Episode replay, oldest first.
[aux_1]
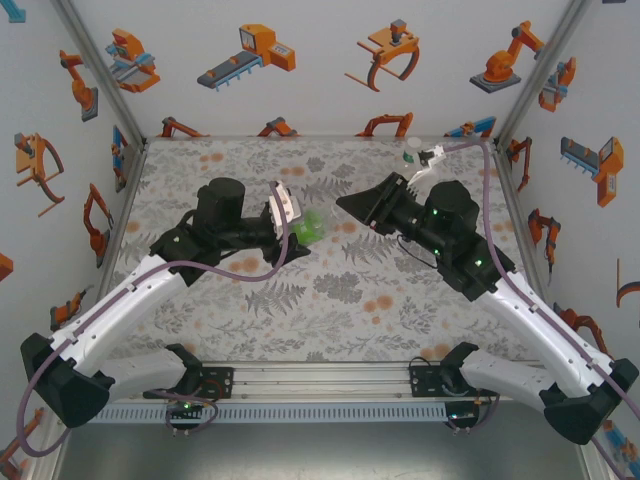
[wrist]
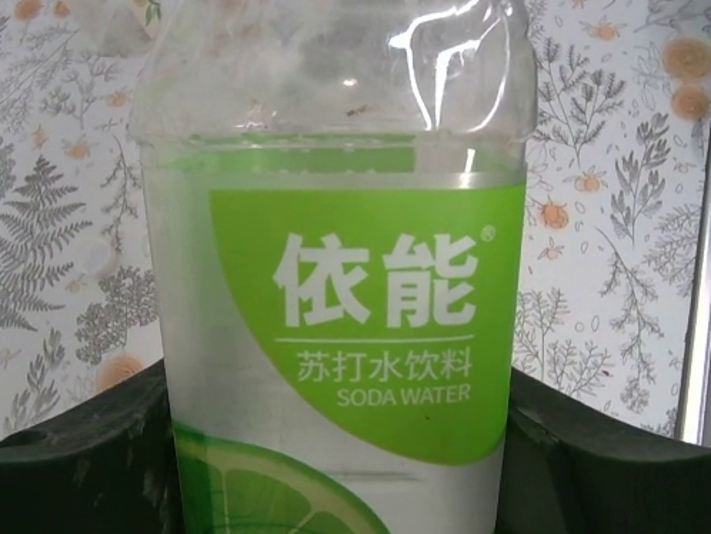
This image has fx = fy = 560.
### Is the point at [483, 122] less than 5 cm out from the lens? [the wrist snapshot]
no

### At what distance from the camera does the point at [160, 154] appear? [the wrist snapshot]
7.1 cm

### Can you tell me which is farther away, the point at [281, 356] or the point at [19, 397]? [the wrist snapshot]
the point at [19, 397]

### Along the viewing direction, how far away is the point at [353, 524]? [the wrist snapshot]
7.8 cm

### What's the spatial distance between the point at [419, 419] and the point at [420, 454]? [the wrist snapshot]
0.6 cm

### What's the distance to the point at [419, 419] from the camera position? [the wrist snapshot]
7.5 cm

